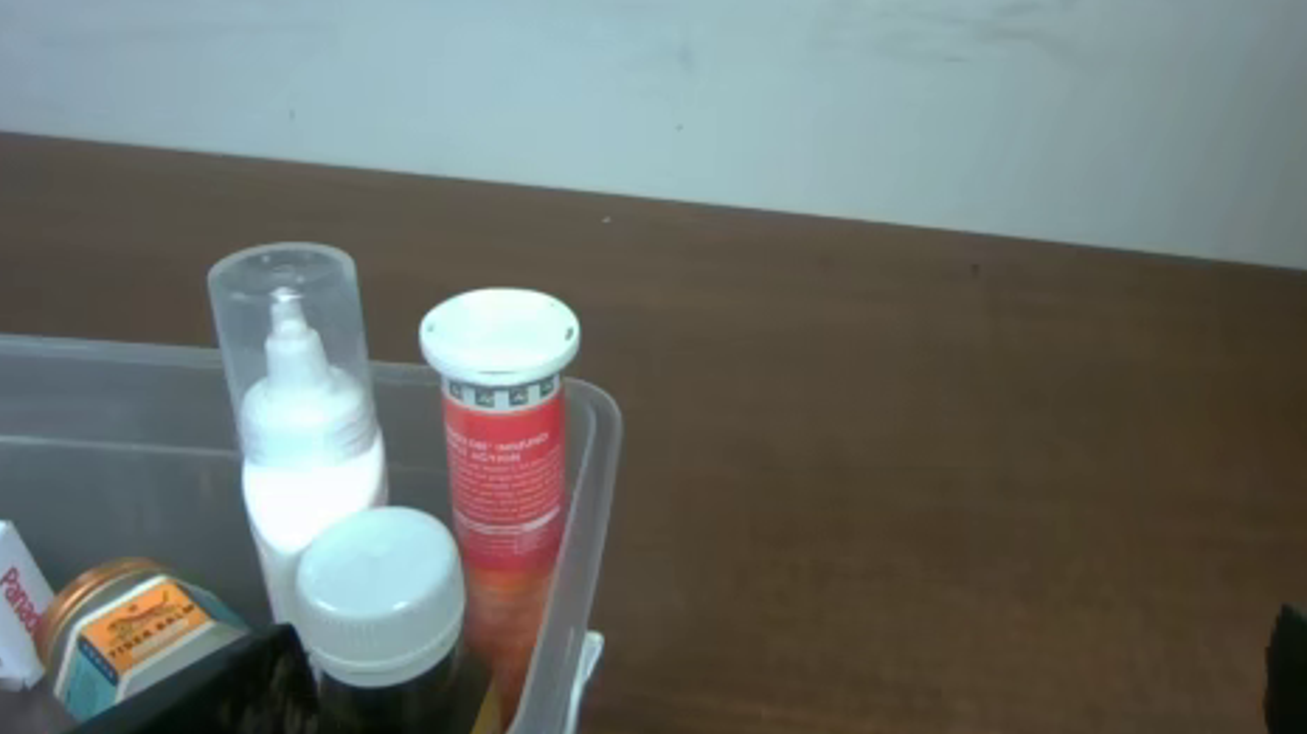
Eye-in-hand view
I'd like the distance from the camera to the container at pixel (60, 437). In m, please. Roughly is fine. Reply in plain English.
Roughly 0.26 m.
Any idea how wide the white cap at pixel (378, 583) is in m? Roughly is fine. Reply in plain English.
I'd put it at 0.03 m.
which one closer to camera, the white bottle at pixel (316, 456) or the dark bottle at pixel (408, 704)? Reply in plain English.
The nearer one is the dark bottle.
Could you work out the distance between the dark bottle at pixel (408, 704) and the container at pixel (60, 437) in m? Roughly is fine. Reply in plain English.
Somewhere around 0.16 m.
